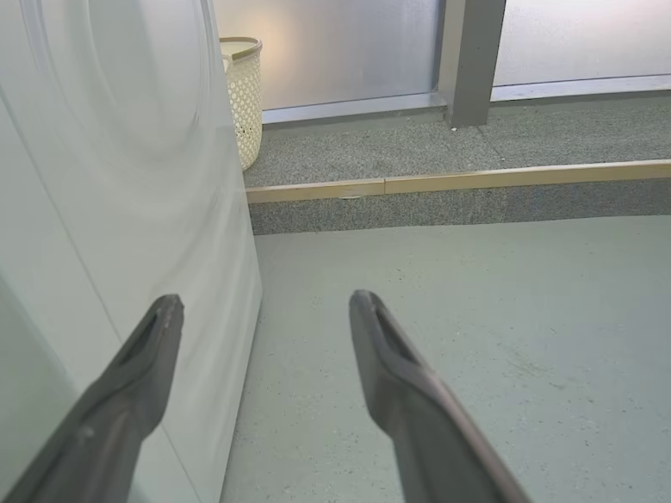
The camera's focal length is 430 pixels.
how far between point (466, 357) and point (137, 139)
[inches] 23.6
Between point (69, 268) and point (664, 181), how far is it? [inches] 45.1
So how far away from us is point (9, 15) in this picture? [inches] 7.1
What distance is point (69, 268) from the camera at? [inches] 9.0
